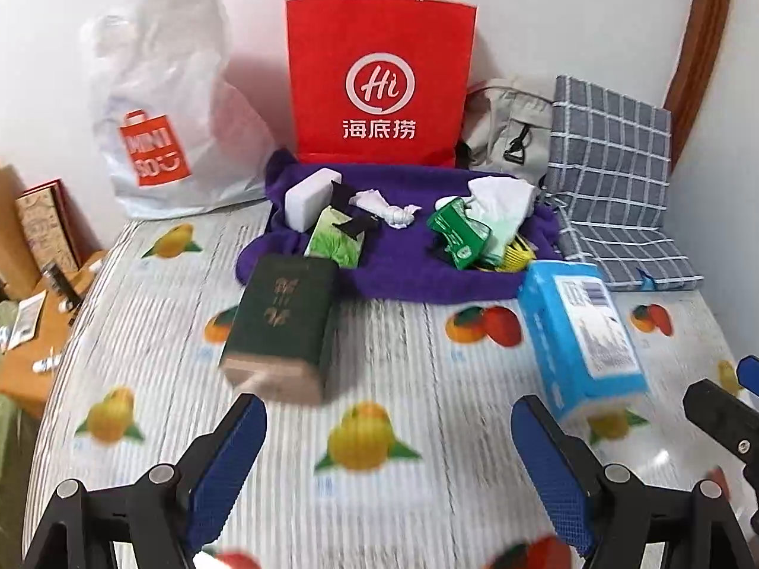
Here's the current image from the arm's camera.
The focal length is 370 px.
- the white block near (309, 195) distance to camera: 39.7 centimeters.
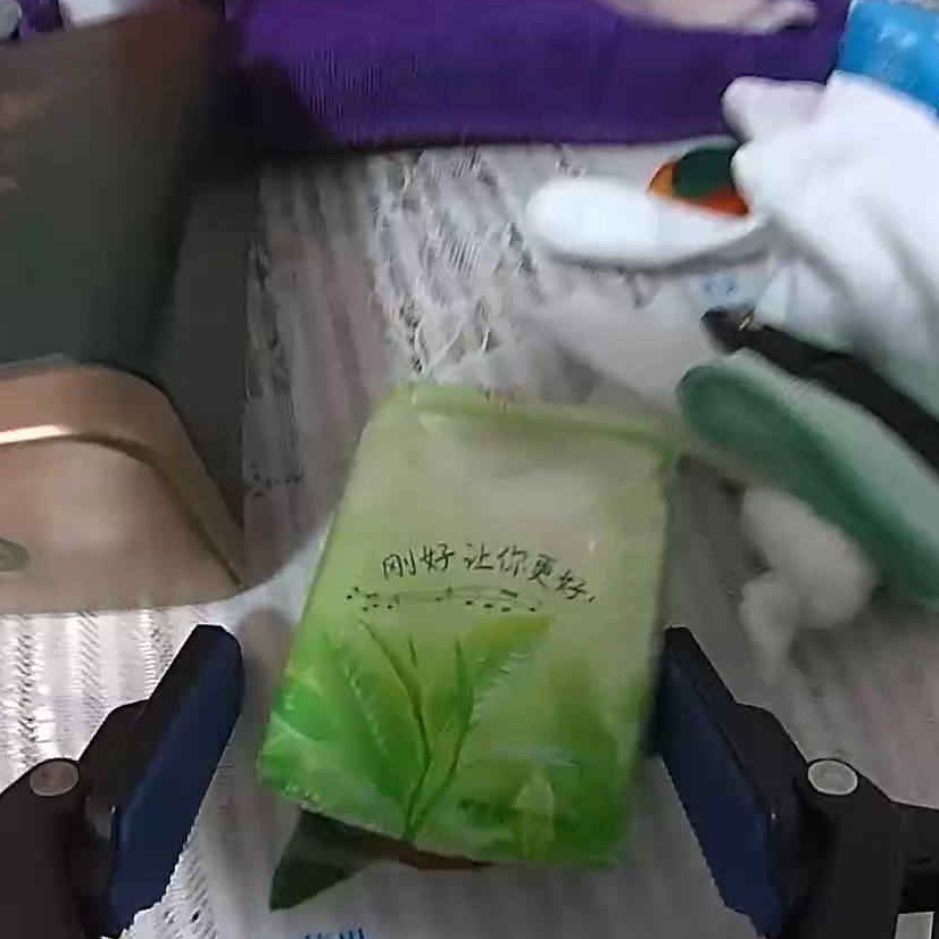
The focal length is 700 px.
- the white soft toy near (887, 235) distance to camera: 11.3 centimeters.
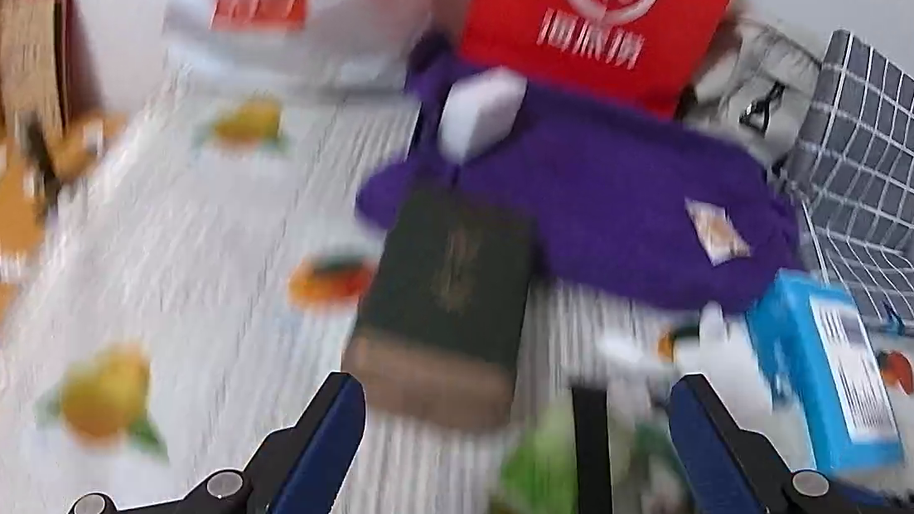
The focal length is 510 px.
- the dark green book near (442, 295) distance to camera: 24.2 centimeters.
